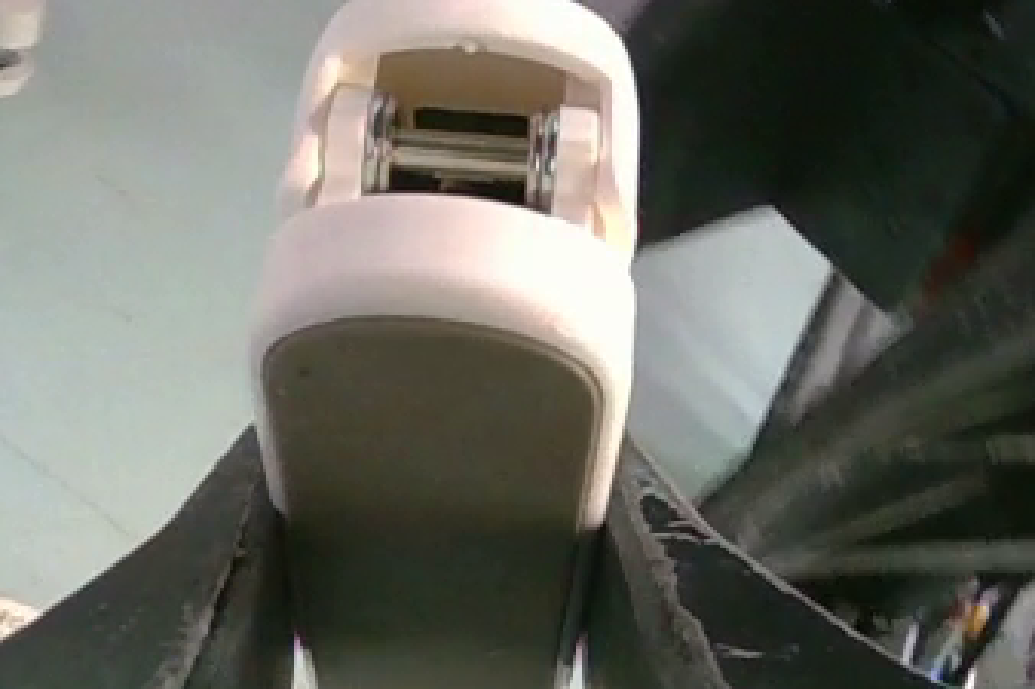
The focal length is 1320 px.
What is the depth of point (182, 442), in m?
0.45
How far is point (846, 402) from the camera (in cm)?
17.9
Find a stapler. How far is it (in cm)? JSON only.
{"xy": [445, 310], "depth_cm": 9.0}
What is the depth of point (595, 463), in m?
0.10
